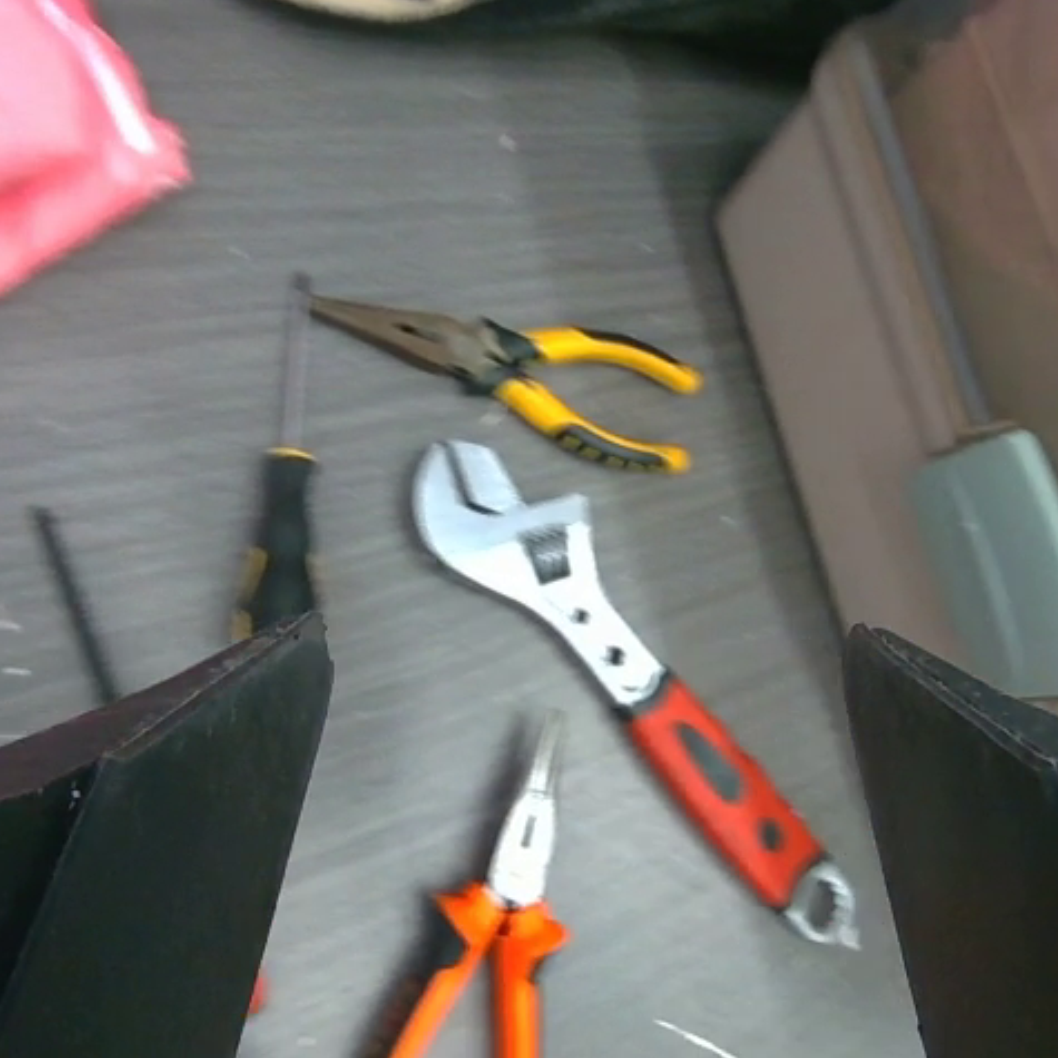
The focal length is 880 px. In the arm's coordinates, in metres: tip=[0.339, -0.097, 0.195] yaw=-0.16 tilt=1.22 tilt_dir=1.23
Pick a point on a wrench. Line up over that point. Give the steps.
Wrench: pixel (515, 549)
Spot straight below the gripper: (360, 717)
Gap right in the picture ≈ 0.049 m
Gap up in the picture ≈ 0.064 m
Picture right, in the arm's axes = (cos(yaw), sin(yaw)) = (cos(-0.16), sin(-0.16)) = (0.987, -0.159)
Picture up, in the arm's axes = (-sin(yaw), cos(yaw)) = (0.159, 0.987)
Move = gap right * picture right + gap up * picture up = 0.049 * (0.987, -0.159) + 0.064 * (0.159, 0.987) = (0.059, 0.055) m
Target = tip + move = (0.339, -0.097) + (0.059, 0.055) = (0.398, -0.042) m
Length of the move = sqrt(0.059^2 + 0.055^2) = 0.081 m
Already lined up (within 0.02 m)? 0.081 >= 0.02, so no
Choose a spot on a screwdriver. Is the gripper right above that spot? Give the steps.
Screwdriver: pixel (277, 582)
Spot straight below the gripper: (360, 717)
Gap right in the picture ≈ -0.035 m
Gap up in the picture ≈ 0.040 m
Picture right, in the arm's axes = (cos(yaw), sin(yaw)) = (cos(-0.16), sin(-0.16)) = (0.987, -0.159)
Picture up, in the arm's axes = (-sin(yaw), cos(yaw)) = (0.159, 0.987)
Move = gap right * picture right + gap up * picture up = -0.035 * (0.987, -0.159) + 0.040 * (0.159, 0.987) = (-0.028, 0.045) m
Target = tip + move = (0.339, -0.097) + (-0.028, 0.045) = (0.311, -0.052) m
Length of the move = sqrt((-0.028)^2 + 0.045^2) = 0.053 m
Lined up (within 0.02 m)? 0.053 >= 0.02, so no
